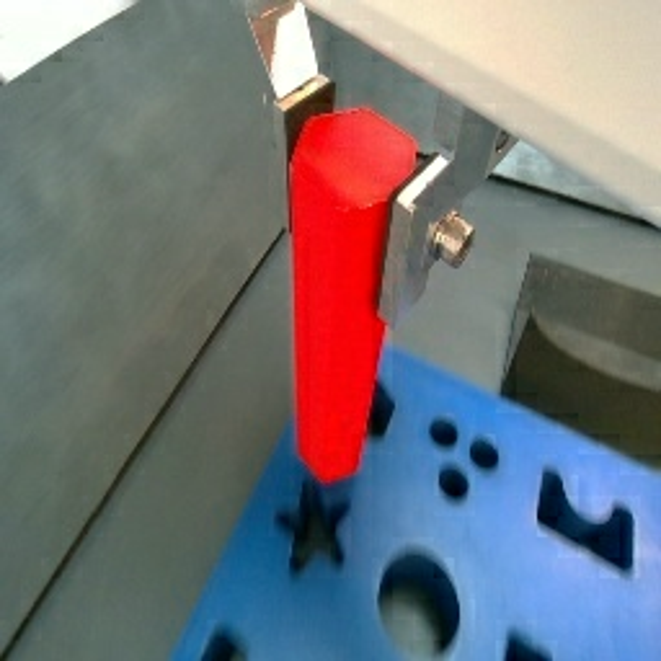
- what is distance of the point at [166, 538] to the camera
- roughly 0.293 m
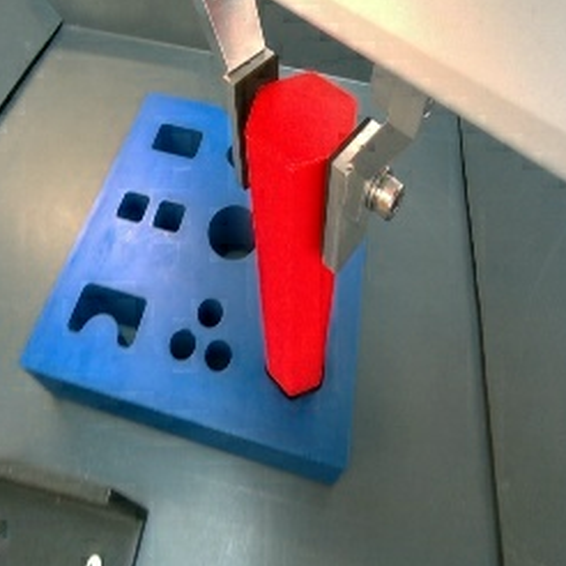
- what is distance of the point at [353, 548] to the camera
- roughly 0.257 m
